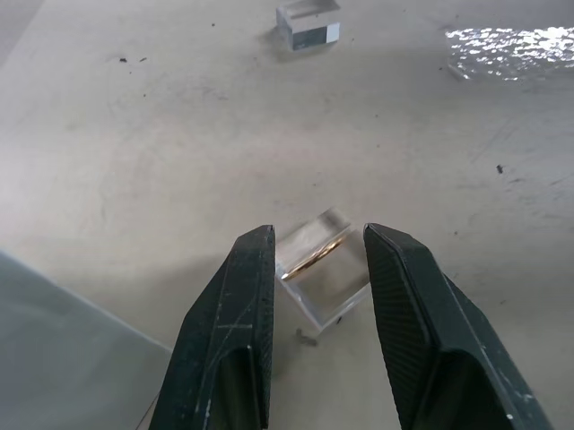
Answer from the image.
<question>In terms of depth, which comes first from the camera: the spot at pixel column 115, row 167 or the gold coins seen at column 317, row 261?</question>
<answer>The gold coins seen at column 317, row 261</answer>
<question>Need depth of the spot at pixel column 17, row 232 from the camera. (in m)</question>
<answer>0.143 metres</answer>
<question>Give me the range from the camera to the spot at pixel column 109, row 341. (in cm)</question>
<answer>11.1 centimetres</answer>
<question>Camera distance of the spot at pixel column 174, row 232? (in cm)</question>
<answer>14.0 centimetres</answer>
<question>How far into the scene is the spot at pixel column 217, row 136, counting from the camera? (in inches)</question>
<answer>6.5 inches</answer>
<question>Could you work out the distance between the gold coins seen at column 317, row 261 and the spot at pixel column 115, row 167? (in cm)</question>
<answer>10.3 centimetres</answer>
